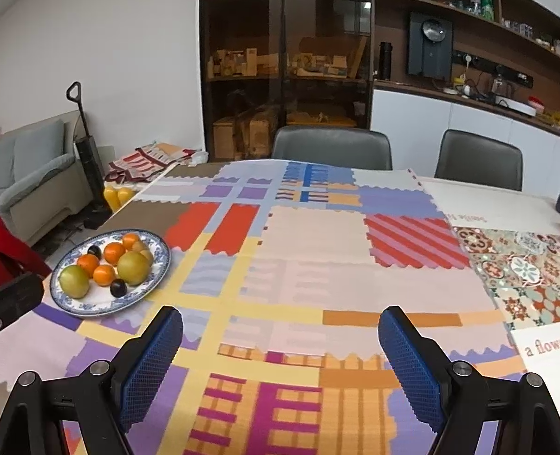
Say the depth of the spot at pixel (x=112, y=114). Answer: 169.7 cm.
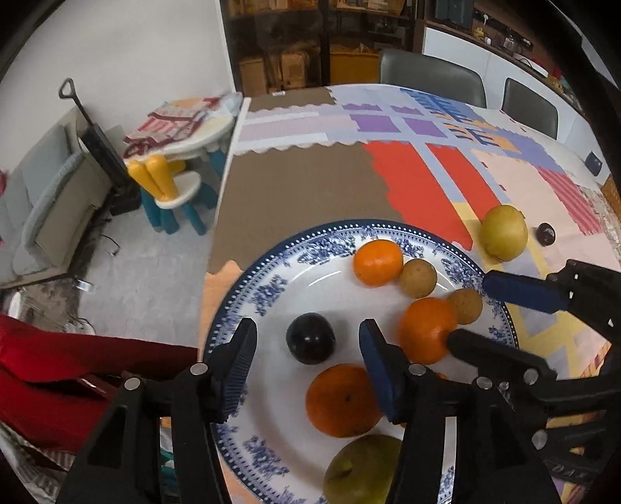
Say the depth of the spot at pixel (x=288, y=444). Answer: 10.7 cm.
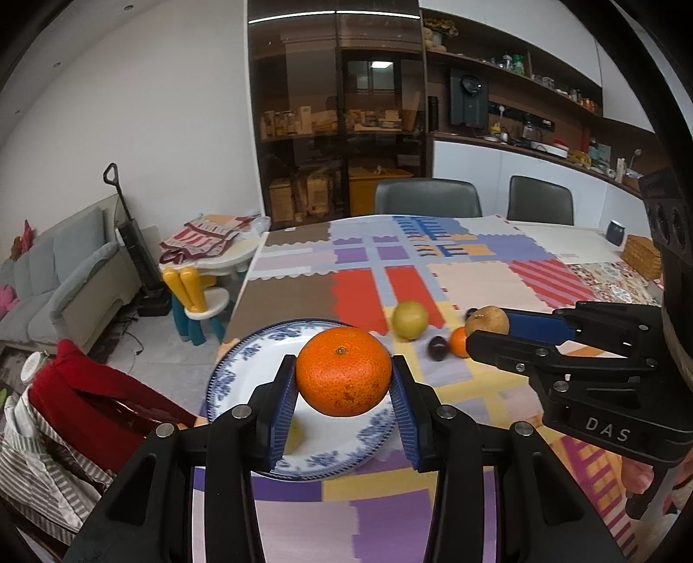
Say the depth of the spot at pixel (x=474, y=274). Answer: 46.7 cm.
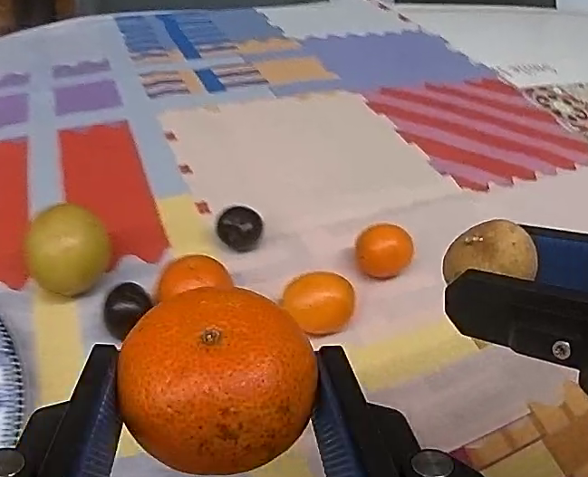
Say the depth of the spot at pixel (x=558, y=106). Answer: 55.4 cm.
